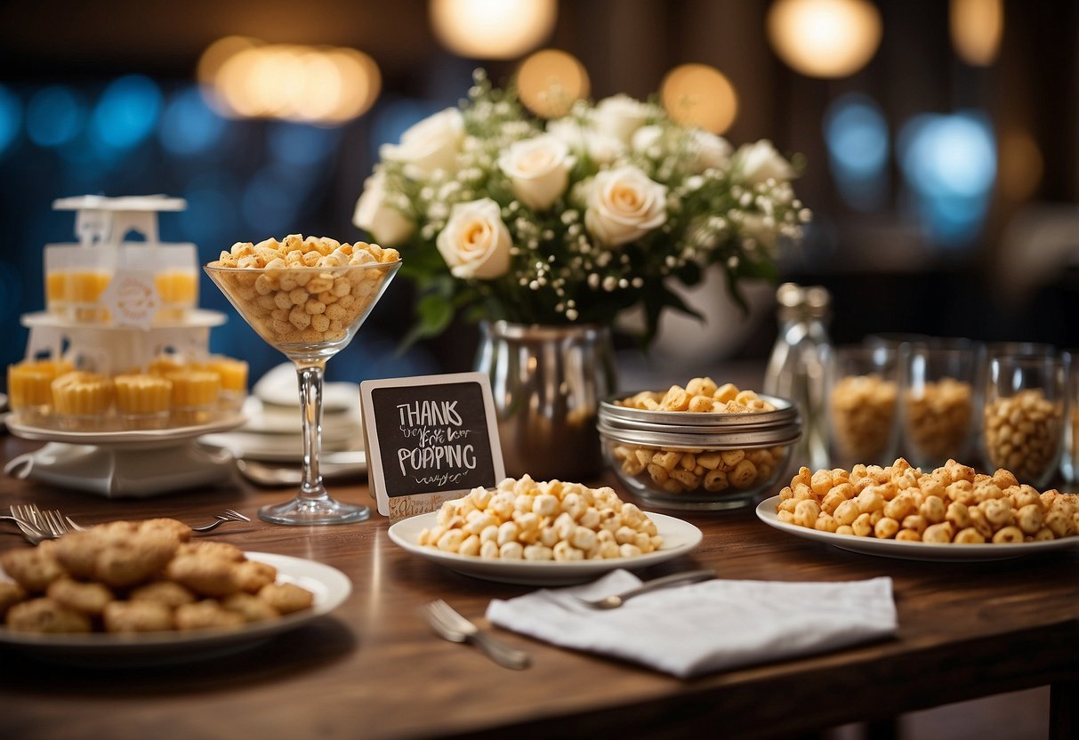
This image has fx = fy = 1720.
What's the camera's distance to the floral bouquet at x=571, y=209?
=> approximately 139 centimeters
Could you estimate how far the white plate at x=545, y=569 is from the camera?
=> approximately 104 centimeters
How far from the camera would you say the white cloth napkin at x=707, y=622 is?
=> approximately 97 centimeters
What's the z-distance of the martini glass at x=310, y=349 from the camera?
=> approximately 120 centimeters
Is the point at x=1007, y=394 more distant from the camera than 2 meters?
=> no
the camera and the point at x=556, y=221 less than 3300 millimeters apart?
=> yes
